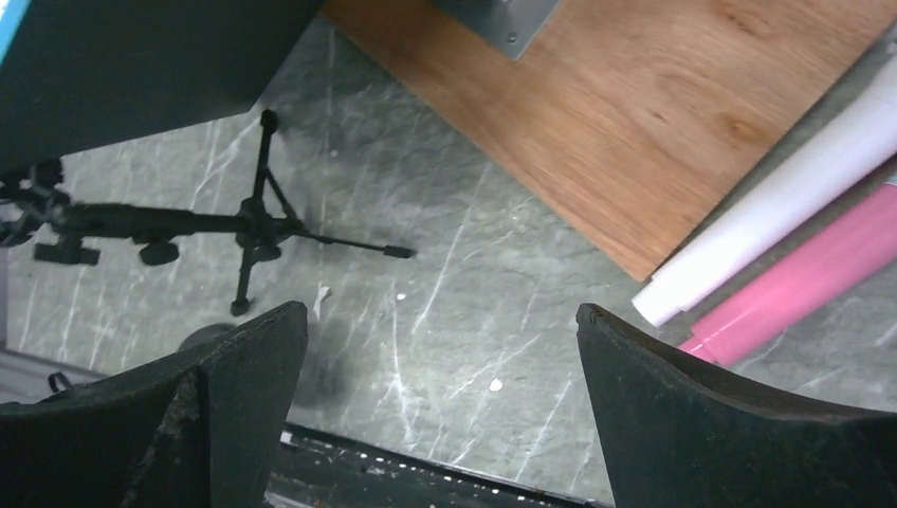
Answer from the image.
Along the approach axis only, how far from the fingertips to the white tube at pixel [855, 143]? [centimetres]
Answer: 12.4 cm
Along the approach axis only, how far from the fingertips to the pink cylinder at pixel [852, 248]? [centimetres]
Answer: 8.2 cm
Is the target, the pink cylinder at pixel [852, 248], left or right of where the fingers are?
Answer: right
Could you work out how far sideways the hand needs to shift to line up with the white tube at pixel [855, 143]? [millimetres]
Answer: right by 223 mm
